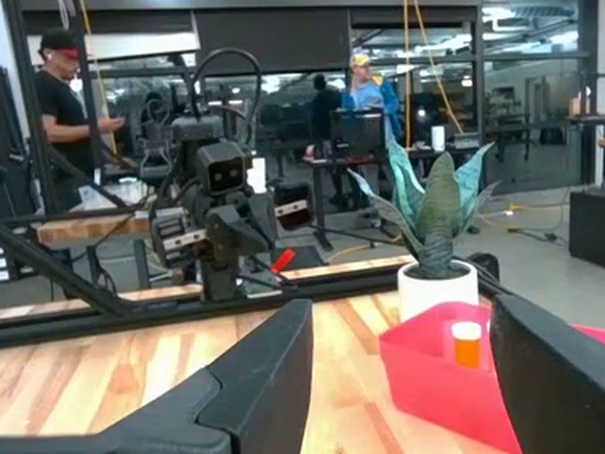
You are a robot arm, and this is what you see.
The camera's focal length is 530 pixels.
**Question:** Please find the distance between the pink bin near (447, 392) and the gripper's fingertips. I need it in m.
**Answer:** 0.346 m

